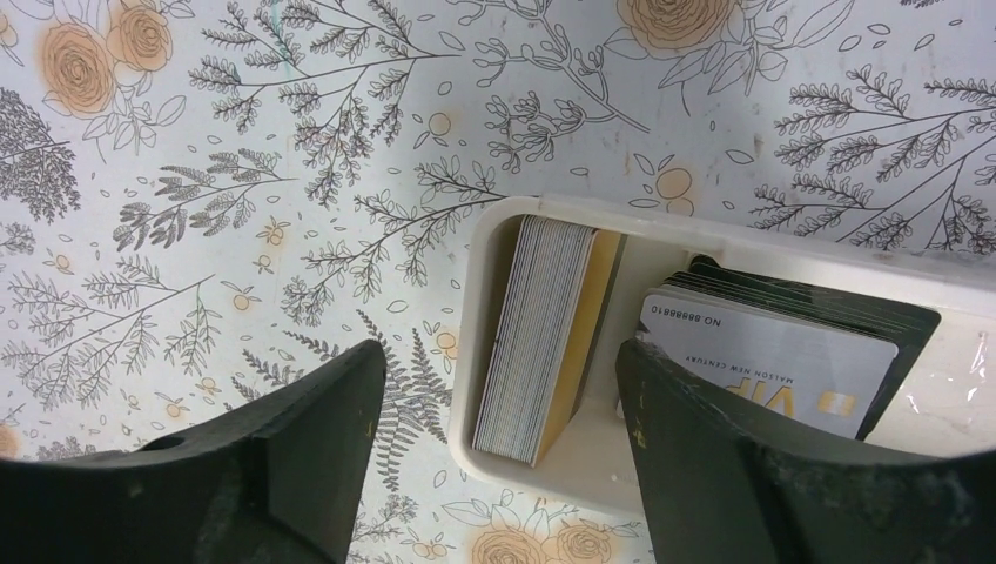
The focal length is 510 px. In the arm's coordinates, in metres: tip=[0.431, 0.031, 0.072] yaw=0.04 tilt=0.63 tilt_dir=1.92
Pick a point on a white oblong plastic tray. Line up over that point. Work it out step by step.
White oblong plastic tray: pixel (939, 420)
Where the gripper would land: (505, 341)
Offset right in the image ≈ 0.155 m
Offset up in the image ≈ -0.043 m
Image right, in the arm's axes = (cos(yaw), sin(yaw)) = (cos(0.04), sin(0.04)) = (0.999, 0.040)
Image up, in the arm's axes = (-sin(yaw), cos(yaw)) = (-0.040, 0.999)
Move = offset right × image right + offset up × image up = 0.155 × (0.999, 0.040) + (-0.043) × (-0.040, 0.999) = (0.157, -0.037) m
Goal = tip + move = (0.431, 0.031) + (0.157, -0.037) = (0.588, -0.006) m
Length of the move = √(0.157² + (-0.037)²) = 0.161 m
Lined up before the move (within 0.02 m)? 0.161 ≥ 0.02, so no
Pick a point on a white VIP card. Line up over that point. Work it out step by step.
White VIP card: pixel (803, 367)
Where the gripper would land: (505, 341)
Offset right in the image ≈ 0.090 m
Offset up in the image ≈ -0.007 m
Image right, in the arm's axes = (cos(yaw), sin(yaw)) = (cos(0.04), sin(0.04)) = (0.999, 0.040)
Image up, in the arm's axes = (-sin(yaw), cos(yaw)) = (-0.040, 0.999)
Move = offset right × image right + offset up × image up = 0.090 × (0.999, 0.040) + (-0.007) × (-0.040, 0.999) = (0.090, -0.003) m
Goal = tip + move = (0.431, 0.031) + (0.090, -0.003) = (0.521, 0.028) m
Length of the move = √(0.090² + (-0.003)²) = 0.090 m
Lined up before the move (within 0.02 m)? 0.090 ≥ 0.02, so no
